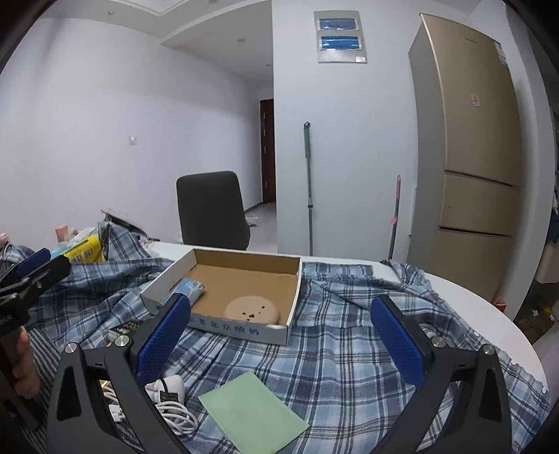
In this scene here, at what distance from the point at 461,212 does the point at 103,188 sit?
2.312 metres

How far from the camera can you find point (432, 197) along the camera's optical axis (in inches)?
33.36

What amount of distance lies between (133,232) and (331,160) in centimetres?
117.0

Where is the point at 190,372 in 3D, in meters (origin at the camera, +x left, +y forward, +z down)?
(0.105, 0.201, 0.165)

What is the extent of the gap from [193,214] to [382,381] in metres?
1.135

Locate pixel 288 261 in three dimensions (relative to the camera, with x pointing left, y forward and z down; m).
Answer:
(-0.020, 0.413, 0.055)

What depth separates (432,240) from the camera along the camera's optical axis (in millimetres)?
828

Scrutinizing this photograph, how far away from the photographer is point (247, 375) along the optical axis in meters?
0.200

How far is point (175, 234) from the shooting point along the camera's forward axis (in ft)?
7.284

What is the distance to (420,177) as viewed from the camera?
41.18 inches

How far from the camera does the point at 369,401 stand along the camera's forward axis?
16.2 centimetres

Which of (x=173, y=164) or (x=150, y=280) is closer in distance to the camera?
(x=150, y=280)

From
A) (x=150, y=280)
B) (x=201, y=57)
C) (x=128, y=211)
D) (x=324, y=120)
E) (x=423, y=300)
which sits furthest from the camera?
(x=201, y=57)

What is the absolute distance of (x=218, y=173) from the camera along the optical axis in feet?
3.519

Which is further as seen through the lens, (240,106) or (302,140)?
(240,106)

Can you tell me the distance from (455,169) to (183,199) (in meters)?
1.335

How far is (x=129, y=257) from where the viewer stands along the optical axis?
373 millimetres

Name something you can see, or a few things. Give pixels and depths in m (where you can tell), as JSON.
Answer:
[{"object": "round white table", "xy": [463, 292]}, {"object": "gold fridge", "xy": [465, 157]}, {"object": "flat pale green sheet", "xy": [253, 416], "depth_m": 0.155}, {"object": "dark grey chair", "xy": [211, 210], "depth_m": 1.123}]
